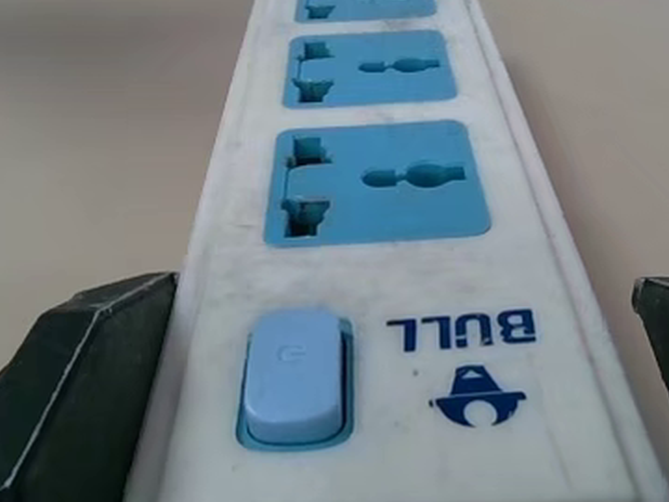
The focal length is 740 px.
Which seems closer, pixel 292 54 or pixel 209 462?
pixel 209 462

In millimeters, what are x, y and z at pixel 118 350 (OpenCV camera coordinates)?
(-23, 11, 79)

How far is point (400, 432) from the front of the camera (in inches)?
3.06

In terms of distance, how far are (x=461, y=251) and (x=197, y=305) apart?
3.6 centimetres

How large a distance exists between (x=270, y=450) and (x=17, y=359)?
27mm

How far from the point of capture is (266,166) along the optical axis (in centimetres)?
12.1

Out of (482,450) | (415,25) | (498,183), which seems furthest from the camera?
(415,25)

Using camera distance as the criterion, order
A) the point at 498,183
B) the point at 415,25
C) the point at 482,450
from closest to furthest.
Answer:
the point at 482,450, the point at 498,183, the point at 415,25

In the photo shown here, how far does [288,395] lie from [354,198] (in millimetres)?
41

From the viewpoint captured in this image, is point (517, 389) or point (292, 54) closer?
point (517, 389)

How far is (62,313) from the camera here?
81 mm

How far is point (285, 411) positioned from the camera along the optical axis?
0.254 feet

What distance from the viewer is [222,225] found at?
109 millimetres

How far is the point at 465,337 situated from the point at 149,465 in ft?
0.124

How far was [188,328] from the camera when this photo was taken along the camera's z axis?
9.2cm

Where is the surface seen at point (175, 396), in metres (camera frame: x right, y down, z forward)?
(-0.018, 0.016, 0.083)

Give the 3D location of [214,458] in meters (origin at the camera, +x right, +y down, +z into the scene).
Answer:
(-0.012, 0.021, 0.076)

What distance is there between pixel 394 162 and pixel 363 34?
5.2cm

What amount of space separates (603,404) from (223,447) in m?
0.040

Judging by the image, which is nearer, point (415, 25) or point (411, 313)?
point (411, 313)

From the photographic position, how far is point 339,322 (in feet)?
0.287

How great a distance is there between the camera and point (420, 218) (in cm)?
10.6

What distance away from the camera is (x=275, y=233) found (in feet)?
0.350
